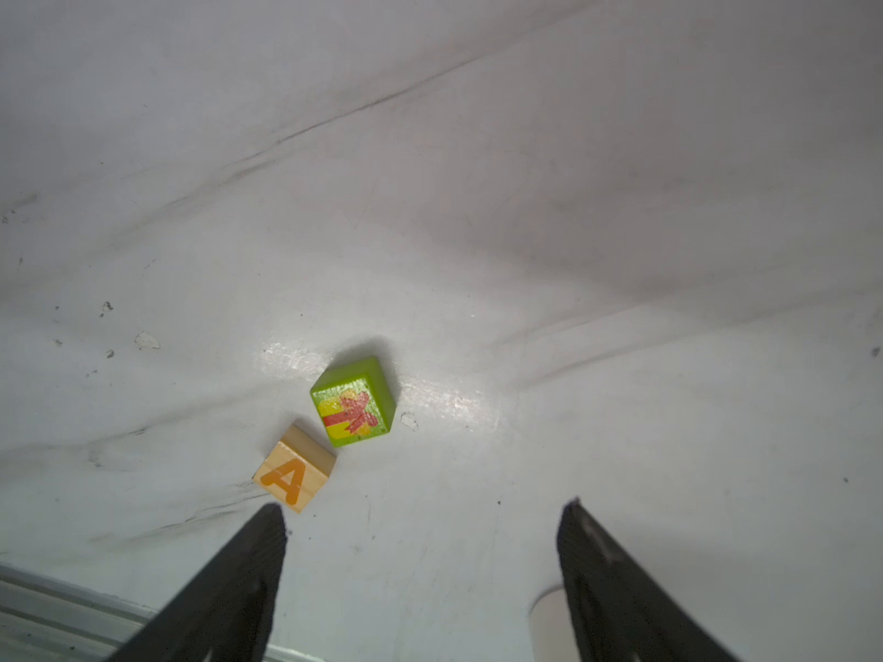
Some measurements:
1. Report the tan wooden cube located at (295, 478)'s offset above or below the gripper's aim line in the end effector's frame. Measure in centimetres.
The TCP, moving up or down in the end effector's frame to center on the tan wooden cube located at (295, 478), needs to go 6 cm down.
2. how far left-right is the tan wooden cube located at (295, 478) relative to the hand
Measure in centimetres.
6 cm to the left to line up with the tan wooden cube located at (295, 478).
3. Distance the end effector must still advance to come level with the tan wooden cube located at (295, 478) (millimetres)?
The tan wooden cube located at (295, 478): 69 mm.
